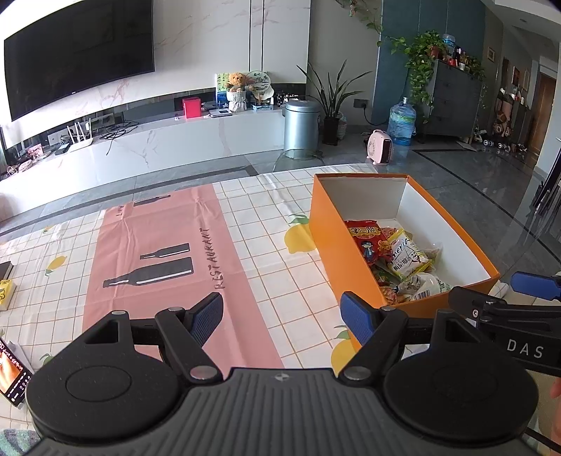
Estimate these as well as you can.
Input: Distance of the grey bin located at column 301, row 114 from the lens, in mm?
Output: Approximately 1638 mm.
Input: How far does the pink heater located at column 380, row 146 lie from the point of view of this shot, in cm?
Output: The depth is 174.8 cm.
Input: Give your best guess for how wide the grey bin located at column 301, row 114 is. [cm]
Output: That'd be about 23.5 cm.
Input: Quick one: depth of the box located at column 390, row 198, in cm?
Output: About 52.8 cm.
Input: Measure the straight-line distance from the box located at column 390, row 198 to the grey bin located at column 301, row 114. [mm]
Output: My estimate is 1332 mm.
